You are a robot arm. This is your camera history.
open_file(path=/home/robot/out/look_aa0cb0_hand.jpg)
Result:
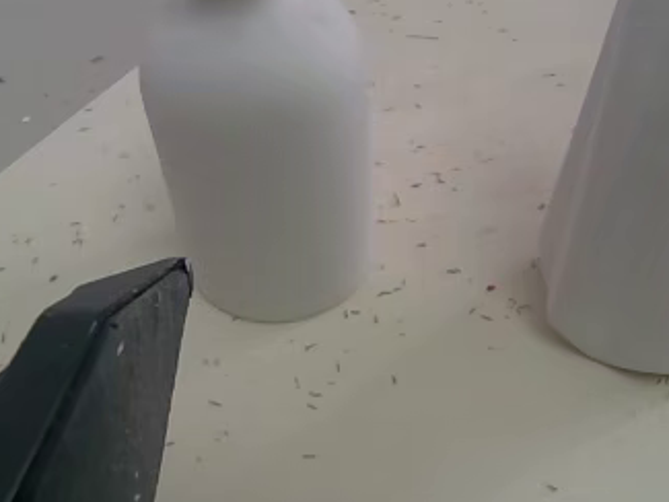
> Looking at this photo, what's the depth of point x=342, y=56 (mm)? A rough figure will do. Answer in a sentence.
In this image, the depth of point x=342, y=56 is roughly 256mm.
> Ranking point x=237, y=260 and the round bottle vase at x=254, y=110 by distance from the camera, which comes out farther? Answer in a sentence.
Of point x=237, y=260 and the round bottle vase at x=254, y=110, the more distant from the viewpoint is point x=237, y=260.
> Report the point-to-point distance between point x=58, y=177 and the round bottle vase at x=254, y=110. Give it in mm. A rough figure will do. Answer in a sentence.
Between point x=58, y=177 and the round bottle vase at x=254, y=110, the distance is 175mm.
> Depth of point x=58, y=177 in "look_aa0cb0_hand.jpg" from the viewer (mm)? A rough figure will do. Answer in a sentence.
In camera coordinates, point x=58, y=177 in "look_aa0cb0_hand.jpg" has a depth of 386mm.
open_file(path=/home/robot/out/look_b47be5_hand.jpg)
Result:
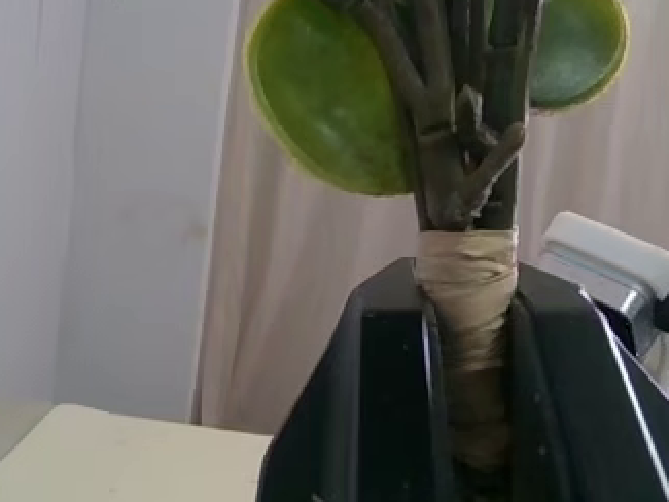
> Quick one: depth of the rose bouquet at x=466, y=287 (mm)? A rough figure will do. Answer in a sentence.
From where the picture was taken, the rose bouquet at x=466, y=287 is about 84mm away.
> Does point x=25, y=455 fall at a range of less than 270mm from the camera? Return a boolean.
false
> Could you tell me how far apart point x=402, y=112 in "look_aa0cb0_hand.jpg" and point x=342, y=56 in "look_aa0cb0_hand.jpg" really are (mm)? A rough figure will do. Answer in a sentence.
distance from point x=402, y=112 in "look_aa0cb0_hand.jpg" to point x=342, y=56 in "look_aa0cb0_hand.jpg" is roughly 150mm
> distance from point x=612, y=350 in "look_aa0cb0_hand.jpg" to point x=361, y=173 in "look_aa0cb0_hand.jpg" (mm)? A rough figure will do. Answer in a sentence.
The distance of point x=612, y=350 in "look_aa0cb0_hand.jpg" from point x=361, y=173 in "look_aa0cb0_hand.jpg" is about 107mm.
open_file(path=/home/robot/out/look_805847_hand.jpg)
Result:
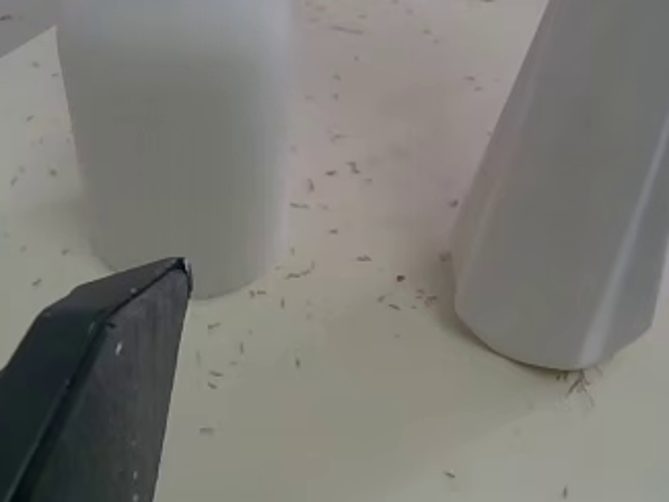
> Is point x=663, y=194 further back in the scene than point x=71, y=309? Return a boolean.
true
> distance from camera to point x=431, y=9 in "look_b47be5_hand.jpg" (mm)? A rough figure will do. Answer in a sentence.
The z-distance from the camera to point x=431, y=9 in "look_b47be5_hand.jpg" is 82mm.
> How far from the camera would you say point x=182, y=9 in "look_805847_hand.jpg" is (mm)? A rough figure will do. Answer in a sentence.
The camera sees point x=182, y=9 in "look_805847_hand.jpg" at a depth of 229mm.
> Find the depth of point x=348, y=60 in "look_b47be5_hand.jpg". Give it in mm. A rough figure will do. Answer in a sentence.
In camera coordinates, point x=348, y=60 in "look_b47be5_hand.jpg" has a depth of 88mm.
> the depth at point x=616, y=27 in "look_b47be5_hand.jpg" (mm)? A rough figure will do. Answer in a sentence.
Point x=616, y=27 in "look_b47be5_hand.jpg" lies at roughly 102mm from the camera.
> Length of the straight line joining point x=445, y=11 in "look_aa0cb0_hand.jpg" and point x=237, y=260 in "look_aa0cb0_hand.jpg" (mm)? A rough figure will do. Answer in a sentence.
Between point x=445, y=11 in "look_aa0cb0_hand.jpg" and point x=237, y=260 in "look_aa0cb0_hand.jpg", the distance is 258mm.
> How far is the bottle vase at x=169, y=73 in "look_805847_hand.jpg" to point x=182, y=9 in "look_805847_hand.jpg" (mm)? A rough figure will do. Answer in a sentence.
As the crow flies, the bottle vase at x=169, y=73 in "look_805847_hand.jpg" to point x=182, y=9 in "look_805847_hand.jpg" is 19mm.
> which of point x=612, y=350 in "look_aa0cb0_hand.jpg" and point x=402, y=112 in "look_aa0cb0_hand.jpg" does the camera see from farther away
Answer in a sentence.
As for point x=612, y=350 in "look_aa0cb0_hand.jpg" and point x=402, y=112 in "look_aa0cb0_hand.jpg", the farther away is point x=402, y=112 in "look_aa0cb0_hand.jpg".
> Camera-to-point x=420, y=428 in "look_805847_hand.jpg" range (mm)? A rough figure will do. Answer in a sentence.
Point x=420, y=428 in "look_805847_hand.jpg" has a depth from the camera of 267mm.
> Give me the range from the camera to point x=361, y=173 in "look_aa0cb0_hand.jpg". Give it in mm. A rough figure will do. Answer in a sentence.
In camera coordinates, point x=361, y=173 in "look_aa0cb0_hand.jpg" has a depth of 294mm.
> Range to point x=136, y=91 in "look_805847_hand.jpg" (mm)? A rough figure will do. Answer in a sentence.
The photo places point x=136, y=91 in "look_805847_hand.jpg" at a depth of 240mm.
